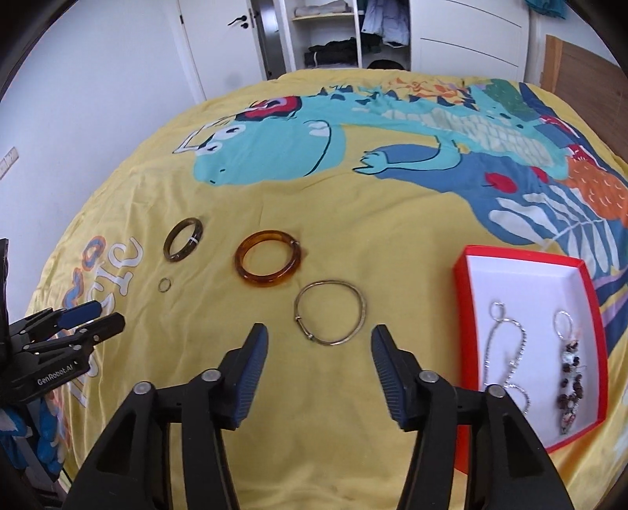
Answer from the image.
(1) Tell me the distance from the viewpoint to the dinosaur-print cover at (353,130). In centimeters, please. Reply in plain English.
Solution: Relative to the camera, the dinosaur-print cover at (353,130) sits at a depth of 41.8 centimeters.
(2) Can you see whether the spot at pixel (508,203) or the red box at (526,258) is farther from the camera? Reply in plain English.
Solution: Between the red box at (526,258) and the spot at pixel (508,203), the one that lies farther from the camera is the spot at pixel (508,203).
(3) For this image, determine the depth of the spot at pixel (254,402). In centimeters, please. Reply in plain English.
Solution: Looking through the camera, the spot at pixel (254,402) is about 18.6 centimeters away.
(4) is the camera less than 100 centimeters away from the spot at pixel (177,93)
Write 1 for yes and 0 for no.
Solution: 0
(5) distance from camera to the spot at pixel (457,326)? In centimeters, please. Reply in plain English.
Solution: The depth of the spot at pixel (457,326) is 19.6 centimeters.
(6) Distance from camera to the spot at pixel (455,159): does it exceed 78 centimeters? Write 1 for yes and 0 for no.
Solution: 0
